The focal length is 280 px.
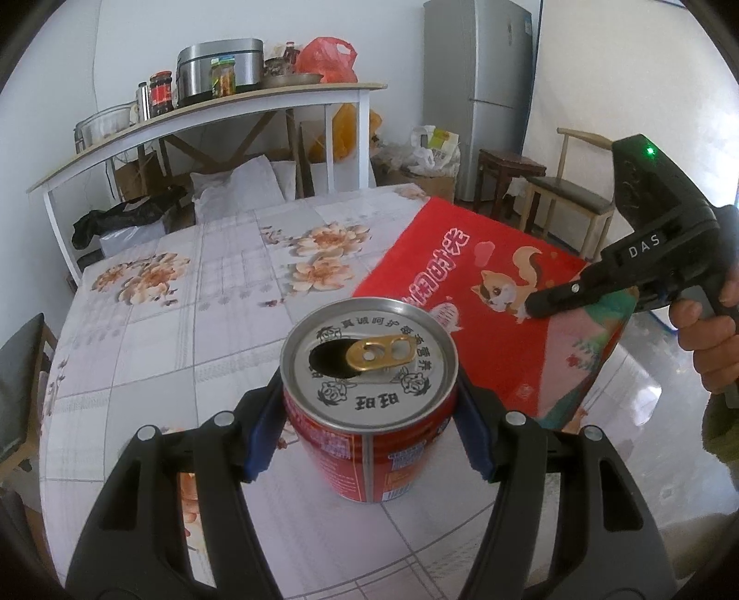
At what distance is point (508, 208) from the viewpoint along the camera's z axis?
1.63 metres

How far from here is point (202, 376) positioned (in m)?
0.20

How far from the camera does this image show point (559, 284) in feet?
0.56

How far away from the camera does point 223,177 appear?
1.10 m

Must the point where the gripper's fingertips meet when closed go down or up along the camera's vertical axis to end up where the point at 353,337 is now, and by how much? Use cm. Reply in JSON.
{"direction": "up", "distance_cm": 1.9}

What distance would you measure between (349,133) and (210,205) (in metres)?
0.96

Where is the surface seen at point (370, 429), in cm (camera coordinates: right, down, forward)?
(0.0, 3.6, 6.8)

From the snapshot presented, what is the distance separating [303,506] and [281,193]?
1312 millimetres

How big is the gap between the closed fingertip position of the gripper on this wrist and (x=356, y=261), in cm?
21.6

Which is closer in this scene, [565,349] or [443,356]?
[443,356]

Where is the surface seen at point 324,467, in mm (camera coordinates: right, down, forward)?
(-17, 64, 90)

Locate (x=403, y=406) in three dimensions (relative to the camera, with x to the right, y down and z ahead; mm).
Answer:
(9, 32, 75)

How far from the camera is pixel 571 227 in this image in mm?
1314

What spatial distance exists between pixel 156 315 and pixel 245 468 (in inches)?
11.42

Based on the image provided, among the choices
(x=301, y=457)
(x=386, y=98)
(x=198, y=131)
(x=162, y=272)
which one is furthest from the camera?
(x=386, y=98)

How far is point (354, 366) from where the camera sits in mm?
86

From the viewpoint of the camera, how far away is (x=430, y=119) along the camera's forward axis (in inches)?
71.62

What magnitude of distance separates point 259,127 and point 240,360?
5.063 ft

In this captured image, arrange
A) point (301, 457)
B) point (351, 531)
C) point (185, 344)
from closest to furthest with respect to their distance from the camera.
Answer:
point (351, 531) → point (301, 457) → point (185, 344)

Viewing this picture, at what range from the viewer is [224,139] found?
1503 millimetres

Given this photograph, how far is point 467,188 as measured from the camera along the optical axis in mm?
1708

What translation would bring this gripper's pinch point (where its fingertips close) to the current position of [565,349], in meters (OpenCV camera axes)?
(0.127, 0.002, 0.020)

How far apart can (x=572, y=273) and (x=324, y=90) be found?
0.72 m

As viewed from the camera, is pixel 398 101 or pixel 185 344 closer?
pixel 185 344

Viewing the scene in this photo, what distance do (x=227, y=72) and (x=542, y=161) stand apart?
1.72 meters

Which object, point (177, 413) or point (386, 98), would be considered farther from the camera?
point (386, 98)

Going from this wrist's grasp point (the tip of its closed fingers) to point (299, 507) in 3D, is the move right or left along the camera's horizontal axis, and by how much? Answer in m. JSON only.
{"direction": "left", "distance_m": 0.040}
